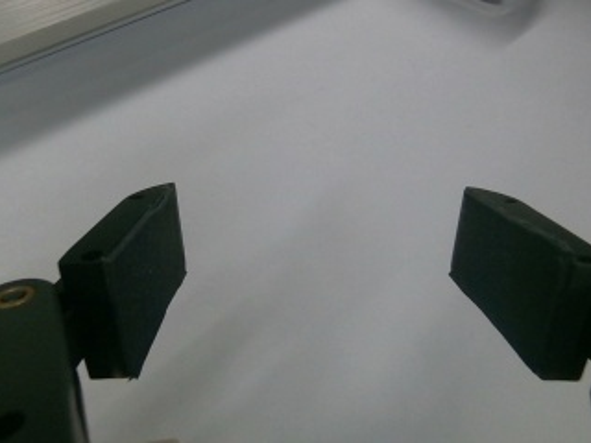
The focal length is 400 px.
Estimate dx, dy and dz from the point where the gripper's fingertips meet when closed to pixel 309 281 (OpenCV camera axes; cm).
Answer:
(0.2, 2.9, 5.4)

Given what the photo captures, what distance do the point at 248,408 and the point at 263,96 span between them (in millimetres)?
145

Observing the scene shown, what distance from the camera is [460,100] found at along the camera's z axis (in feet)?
0.736

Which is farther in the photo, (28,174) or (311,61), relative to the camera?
(311,61)

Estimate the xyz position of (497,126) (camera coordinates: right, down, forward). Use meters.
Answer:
(0.111, -0.052, 0.219)

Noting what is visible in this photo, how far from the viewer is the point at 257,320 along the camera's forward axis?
0.151 m

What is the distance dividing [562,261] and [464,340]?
97mm

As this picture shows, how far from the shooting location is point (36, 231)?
0.154 metres

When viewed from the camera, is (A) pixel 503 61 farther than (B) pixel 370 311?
Yes

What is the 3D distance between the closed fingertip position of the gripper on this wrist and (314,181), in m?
0.078

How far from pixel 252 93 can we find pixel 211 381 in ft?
0.451

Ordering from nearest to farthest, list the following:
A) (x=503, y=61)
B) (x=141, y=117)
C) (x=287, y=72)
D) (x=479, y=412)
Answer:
(x=479, y=412)
(x=141, y=117)
(x=287, y=72)
(x=503, y=61)

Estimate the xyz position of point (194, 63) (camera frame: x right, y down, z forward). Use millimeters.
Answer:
(-52, -82, 208)

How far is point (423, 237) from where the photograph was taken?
0.589 feet

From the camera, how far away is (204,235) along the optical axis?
164mm

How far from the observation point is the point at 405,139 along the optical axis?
0.672 feet

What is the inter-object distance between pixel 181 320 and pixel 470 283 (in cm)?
10.0

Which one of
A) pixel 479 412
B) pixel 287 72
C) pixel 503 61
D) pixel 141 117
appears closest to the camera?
pixel 479 412

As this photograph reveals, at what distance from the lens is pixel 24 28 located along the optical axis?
0.610 ft

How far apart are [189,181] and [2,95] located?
9.7 centimetres

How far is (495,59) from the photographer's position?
24.6cm

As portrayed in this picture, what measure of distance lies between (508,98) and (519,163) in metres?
0.047

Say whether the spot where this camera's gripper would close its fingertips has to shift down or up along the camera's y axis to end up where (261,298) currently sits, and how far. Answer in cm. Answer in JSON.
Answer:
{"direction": "down", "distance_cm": 3.4}

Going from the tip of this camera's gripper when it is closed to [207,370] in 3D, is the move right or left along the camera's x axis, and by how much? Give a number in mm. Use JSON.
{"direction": "left", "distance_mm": 35}

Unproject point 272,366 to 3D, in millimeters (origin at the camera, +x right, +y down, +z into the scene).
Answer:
(-8, 52, 144)

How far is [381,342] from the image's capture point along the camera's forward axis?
0.155 m

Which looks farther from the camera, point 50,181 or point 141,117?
point 141,117
